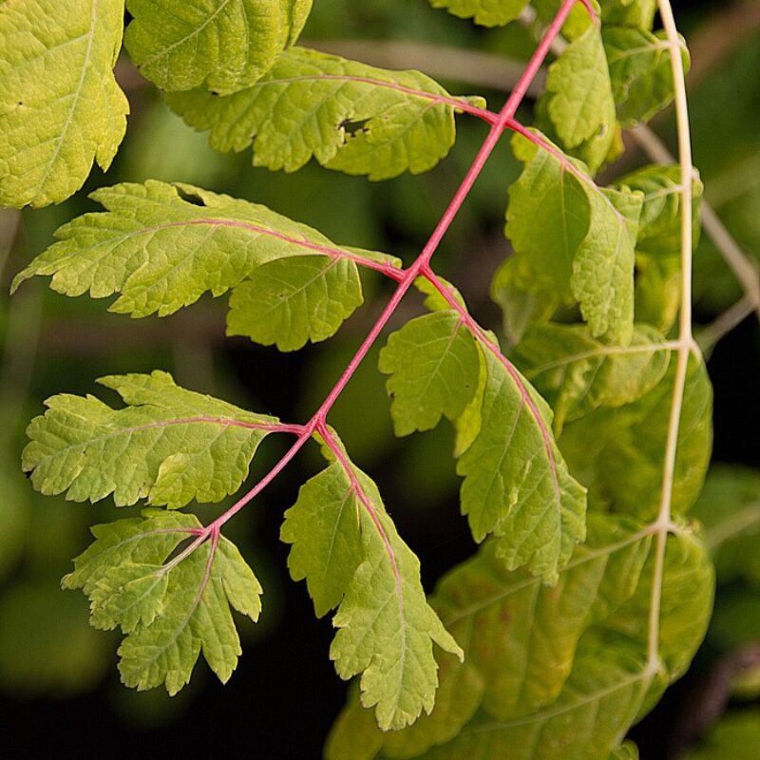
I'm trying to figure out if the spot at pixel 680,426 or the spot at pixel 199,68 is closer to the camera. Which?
The spot at pixel 199,68.
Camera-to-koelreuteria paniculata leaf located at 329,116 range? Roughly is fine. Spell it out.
Thirty-two centimetres.
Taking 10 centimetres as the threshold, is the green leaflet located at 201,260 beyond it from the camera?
Yes.
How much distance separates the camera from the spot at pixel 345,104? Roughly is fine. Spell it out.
Thirty-two centimetres.
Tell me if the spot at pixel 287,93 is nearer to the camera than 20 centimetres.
No.
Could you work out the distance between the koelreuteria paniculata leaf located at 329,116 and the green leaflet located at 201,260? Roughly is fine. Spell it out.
Five centimetres.
